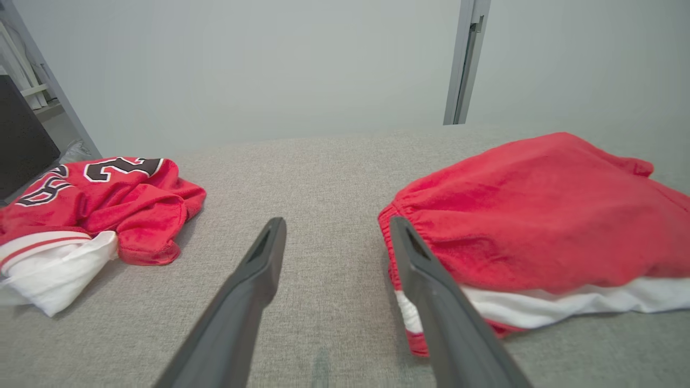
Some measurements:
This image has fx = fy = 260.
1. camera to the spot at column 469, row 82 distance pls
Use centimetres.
Looks like 67cm.
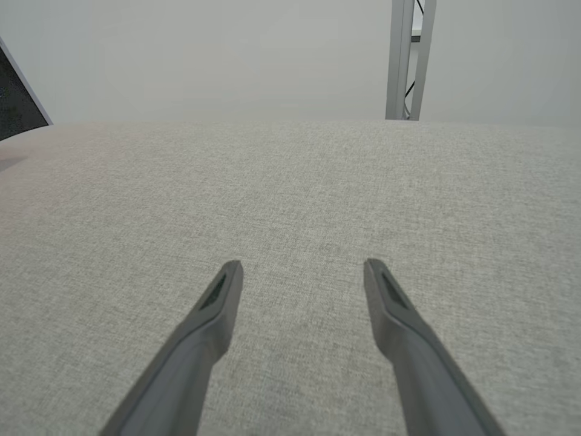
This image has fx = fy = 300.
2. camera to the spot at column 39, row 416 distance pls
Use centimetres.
Looks like 12cm.
